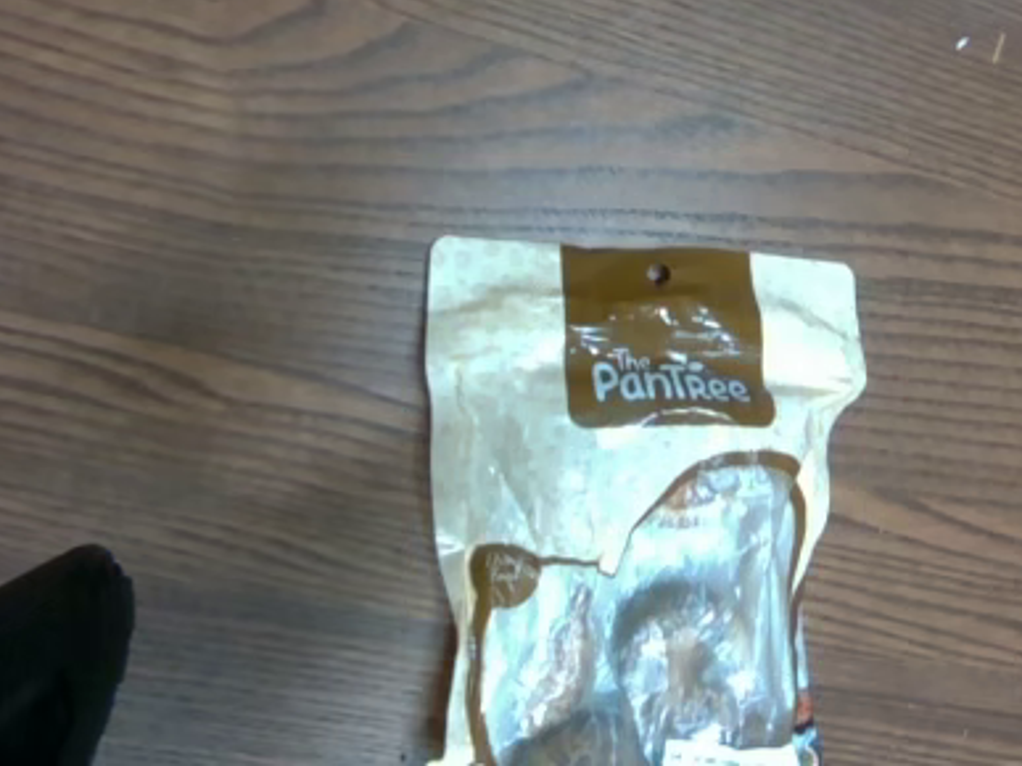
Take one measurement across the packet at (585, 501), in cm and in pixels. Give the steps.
True span ≈ 14.1 cm
Opposite edges: (434, 501), (827, 501)
Apparent span = 827 − 434 = 393 px
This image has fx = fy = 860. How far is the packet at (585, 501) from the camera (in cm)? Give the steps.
Distance = focal length × true span / apparent span = 860 × 14.1 / 393 = 30.9 cm
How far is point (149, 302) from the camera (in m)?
0.267
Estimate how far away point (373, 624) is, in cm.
27.8
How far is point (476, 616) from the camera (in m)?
0.277
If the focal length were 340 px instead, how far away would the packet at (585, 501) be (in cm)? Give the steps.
Distance = focal length × true span / apparent span = 340 × 14.1 / 393 = 12.2 cm
